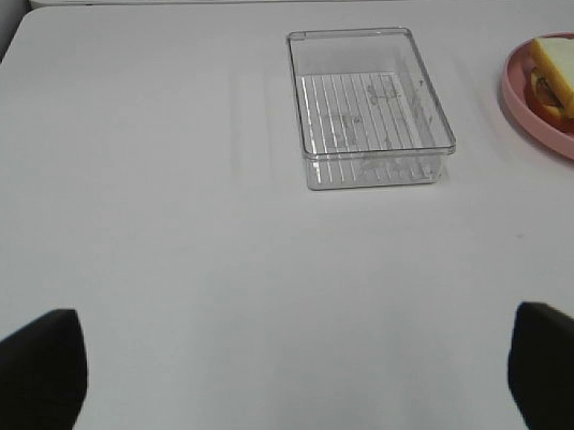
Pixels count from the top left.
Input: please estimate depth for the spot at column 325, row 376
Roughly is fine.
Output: 0.37 m
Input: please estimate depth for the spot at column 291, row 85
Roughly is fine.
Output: 0.58 m
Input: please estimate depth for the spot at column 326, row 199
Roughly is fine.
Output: 0.47 m
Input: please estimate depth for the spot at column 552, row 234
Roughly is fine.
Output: 0.45 m
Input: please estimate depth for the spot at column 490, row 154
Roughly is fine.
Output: 0.51 m
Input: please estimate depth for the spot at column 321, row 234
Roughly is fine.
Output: 0.45 m
